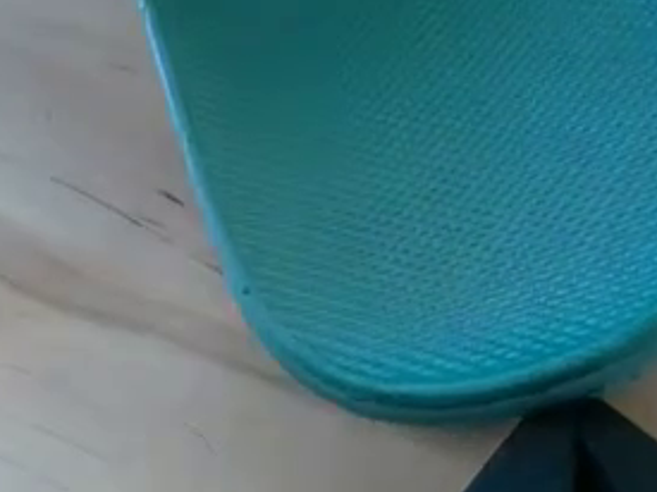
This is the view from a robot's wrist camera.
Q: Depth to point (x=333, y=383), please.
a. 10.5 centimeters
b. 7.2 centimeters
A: a.
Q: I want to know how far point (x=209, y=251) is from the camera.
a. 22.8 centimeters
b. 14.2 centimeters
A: b.
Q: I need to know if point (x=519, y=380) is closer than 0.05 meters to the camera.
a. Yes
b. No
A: b.
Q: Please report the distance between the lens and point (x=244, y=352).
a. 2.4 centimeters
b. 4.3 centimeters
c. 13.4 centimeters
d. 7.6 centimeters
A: c.
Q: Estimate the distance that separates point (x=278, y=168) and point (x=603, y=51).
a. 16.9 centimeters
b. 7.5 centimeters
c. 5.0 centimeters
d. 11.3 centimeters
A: c.
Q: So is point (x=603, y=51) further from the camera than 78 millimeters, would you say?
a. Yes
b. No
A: a.
